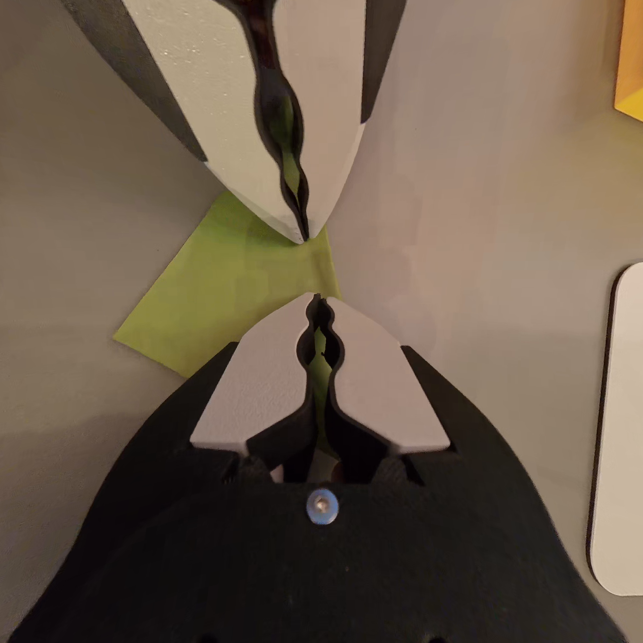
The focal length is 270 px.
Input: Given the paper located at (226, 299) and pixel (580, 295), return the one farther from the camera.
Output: pixel (580, 295)
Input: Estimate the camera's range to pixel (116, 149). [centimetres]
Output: 12.8
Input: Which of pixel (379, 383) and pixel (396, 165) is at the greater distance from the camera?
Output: pixel (396, 165)
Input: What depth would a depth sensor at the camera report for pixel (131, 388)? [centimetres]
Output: 12.6
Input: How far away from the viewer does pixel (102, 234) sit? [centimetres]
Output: 12.6
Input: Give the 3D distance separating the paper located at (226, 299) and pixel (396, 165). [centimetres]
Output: 12.5
